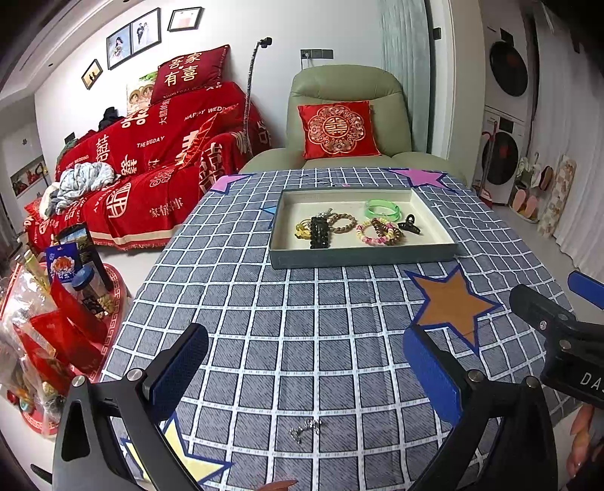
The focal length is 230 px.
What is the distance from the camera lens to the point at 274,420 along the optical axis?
0.18 m

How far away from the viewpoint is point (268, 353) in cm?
23.5

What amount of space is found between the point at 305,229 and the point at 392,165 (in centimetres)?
80.5

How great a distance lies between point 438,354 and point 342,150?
119.8 cm

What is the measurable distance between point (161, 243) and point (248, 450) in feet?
4.59

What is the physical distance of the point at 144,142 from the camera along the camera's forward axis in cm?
138.8

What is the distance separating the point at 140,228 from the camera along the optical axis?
1177 mm

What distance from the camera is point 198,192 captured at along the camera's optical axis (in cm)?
107.1

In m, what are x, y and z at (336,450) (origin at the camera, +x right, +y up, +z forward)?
(0.028, -0.167, 0.151)

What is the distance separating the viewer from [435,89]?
1009mm

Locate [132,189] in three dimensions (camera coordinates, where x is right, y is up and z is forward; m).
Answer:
(-1.047, 0.420, 1.088)

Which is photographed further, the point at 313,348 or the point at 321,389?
the point at 313,348

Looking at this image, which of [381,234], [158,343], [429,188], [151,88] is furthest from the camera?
[151,88]

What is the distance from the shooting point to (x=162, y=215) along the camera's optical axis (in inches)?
44.81

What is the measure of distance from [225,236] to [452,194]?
0.58 meters

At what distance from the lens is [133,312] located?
10.82 inches

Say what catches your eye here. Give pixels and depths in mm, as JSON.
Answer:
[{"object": "tray", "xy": [362, 258], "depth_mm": 322}, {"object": "worktop", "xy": [302, 340], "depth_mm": 247}]

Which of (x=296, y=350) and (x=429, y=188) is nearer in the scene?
(x=296, y=350)
